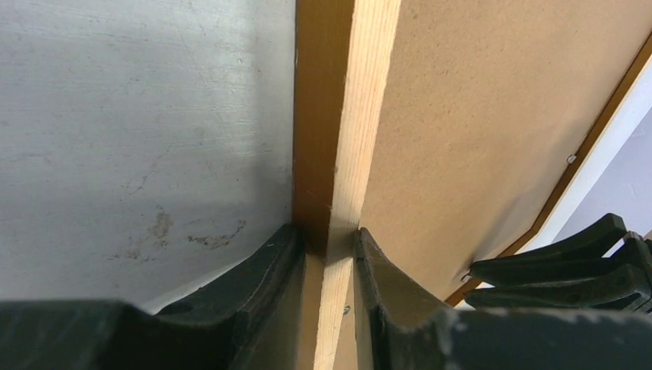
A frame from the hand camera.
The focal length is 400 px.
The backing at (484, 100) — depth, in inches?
7.0 in

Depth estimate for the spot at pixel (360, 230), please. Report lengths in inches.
5.4 in

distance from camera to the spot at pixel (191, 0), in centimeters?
7.9 cm

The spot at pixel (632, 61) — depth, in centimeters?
32.0 cm

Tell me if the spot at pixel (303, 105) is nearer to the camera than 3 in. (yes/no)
no

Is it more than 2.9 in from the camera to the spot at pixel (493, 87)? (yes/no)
yes

